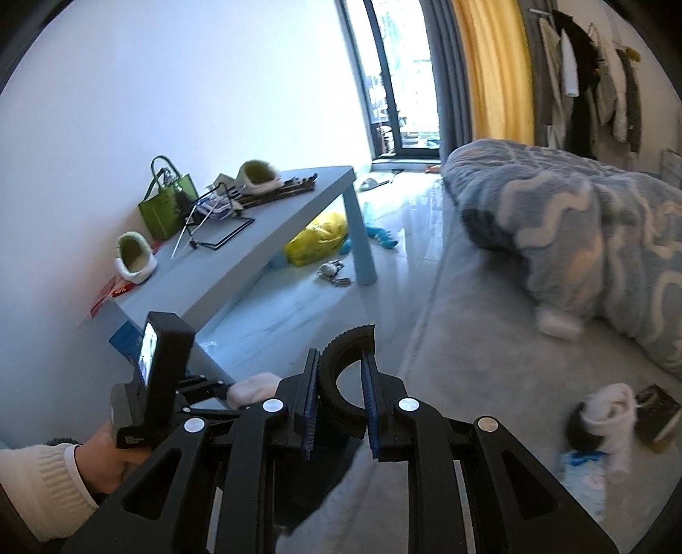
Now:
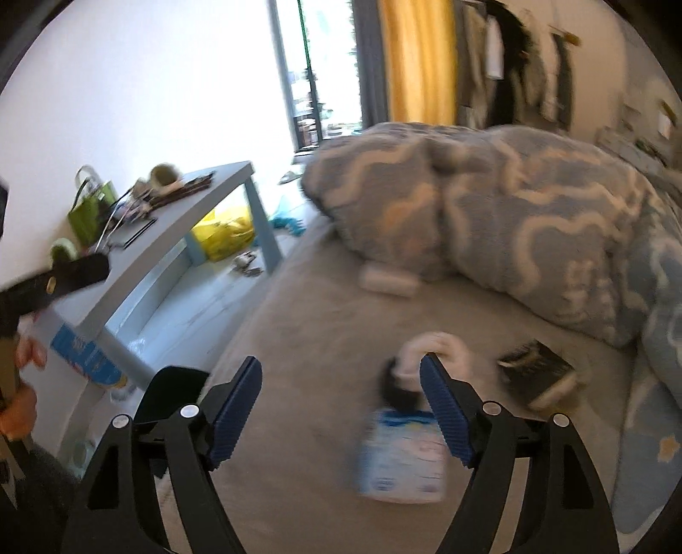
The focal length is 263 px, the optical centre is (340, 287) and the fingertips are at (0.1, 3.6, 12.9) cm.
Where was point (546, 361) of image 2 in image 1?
[663, 401]
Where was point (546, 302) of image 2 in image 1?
[662, 349]
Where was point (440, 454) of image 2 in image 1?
[603, 484]
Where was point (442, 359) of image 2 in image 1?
[622, 406]
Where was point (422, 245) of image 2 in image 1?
[591, 293]
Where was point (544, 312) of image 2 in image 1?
[657, 358]
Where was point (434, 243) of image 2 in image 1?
[598, 291]
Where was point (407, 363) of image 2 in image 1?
[601, 412]
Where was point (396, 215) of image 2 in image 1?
[582, 264]
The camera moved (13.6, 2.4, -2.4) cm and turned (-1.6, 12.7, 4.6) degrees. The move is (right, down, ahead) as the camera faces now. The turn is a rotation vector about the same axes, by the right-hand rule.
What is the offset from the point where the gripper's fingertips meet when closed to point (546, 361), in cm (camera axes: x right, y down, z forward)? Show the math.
In image 1: (663, 401)
Lens distortion: too large to triangulate
Depth by eye ≈ 17.0 cm
Right of the camera ≈ 18.1 cm
Down from the camera ≈ 6.4 cm
Offset = (right, down, depth) - fingertips = (18.1, 6.4, 17.0) - (0.1, 3.6, 12.9) = (18.0, 2.8, 4.1) cm
Between the fingers? no
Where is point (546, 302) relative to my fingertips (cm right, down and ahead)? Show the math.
In image 1: (662, 349)
Lens distortion: too large to triangulate
Depth by eye ≈ 22.0 cm
Right of the camera ≈ 22.5 cm
Down from the camera ≈ 1.7 cm
Offset = (right, down, depth) - fingertips = (22.5, 1.7, 22.0) - (0.1, 3.6, 12.9) = (22.4, -1.9, 9.1) cm
Between the fingers? no
